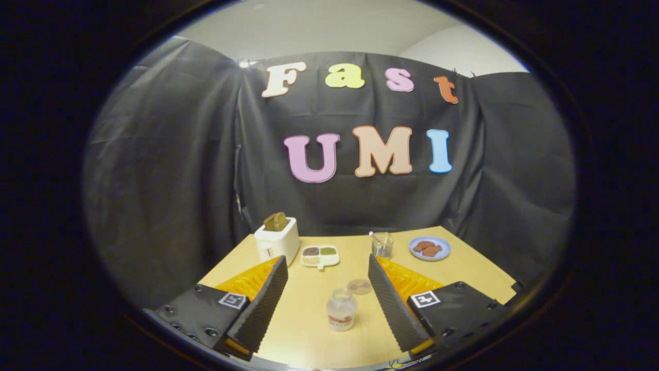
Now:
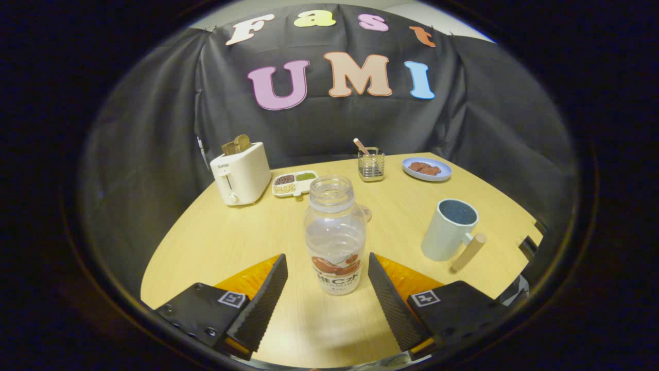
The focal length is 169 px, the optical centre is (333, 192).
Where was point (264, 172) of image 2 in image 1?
[295, 242]
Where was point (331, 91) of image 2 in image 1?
[357, 171]
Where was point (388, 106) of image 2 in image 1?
[407, 184]
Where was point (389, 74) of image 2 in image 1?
[411, 148]
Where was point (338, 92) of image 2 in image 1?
[363, 172]
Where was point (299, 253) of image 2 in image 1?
[315, 311]
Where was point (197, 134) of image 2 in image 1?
[236, 190]
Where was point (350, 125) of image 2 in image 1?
[371, 203]
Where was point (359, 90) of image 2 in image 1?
[382, 170]
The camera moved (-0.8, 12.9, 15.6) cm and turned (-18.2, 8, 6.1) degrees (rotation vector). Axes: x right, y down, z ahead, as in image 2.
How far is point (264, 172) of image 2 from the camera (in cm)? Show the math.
In image 1: (295, 242)
Lens distortion: too large to triangulate
Depth by eye ~ 54.0 cm
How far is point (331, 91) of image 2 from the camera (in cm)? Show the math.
In image 1: (357, 171)
Lens distortion: too large to triangulate
Depth by eye ~ 66.8 cm
